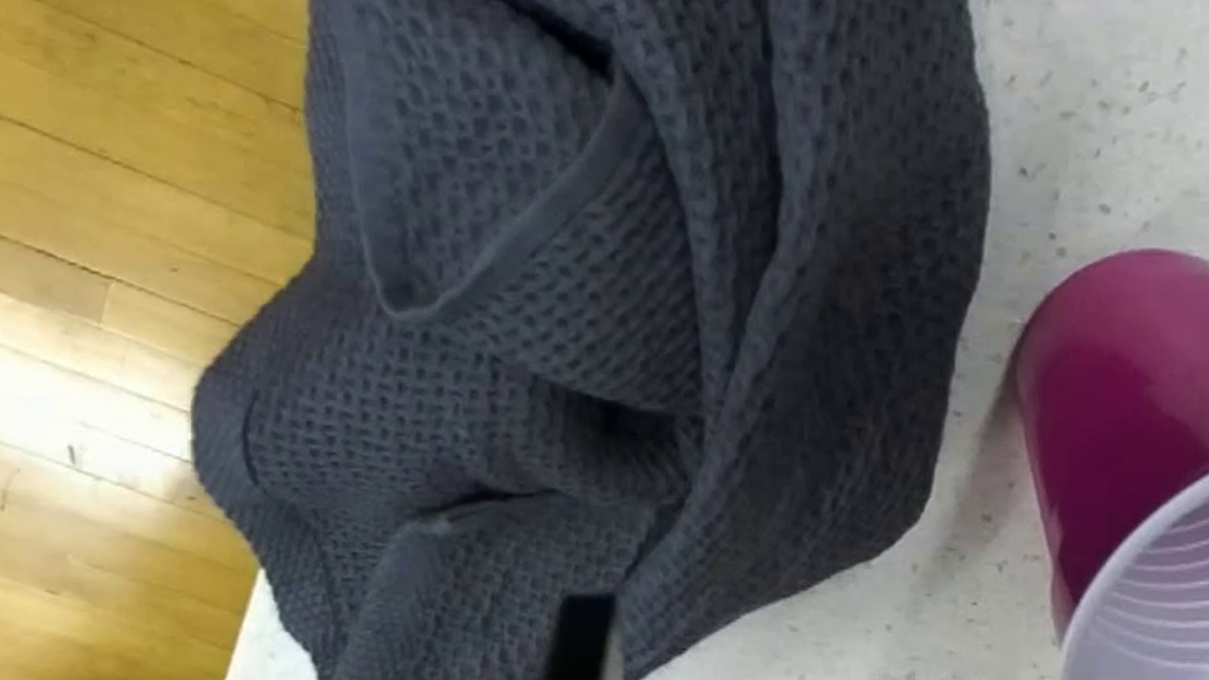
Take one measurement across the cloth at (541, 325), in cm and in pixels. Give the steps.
Physical span ≈ 15.9 cm
Edge pixels: (247, 325), (959, 325)
Span in pixels = 959 - 247 = 712 px
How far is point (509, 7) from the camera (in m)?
0.226
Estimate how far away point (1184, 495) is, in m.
0.180
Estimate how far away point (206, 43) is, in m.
1.070
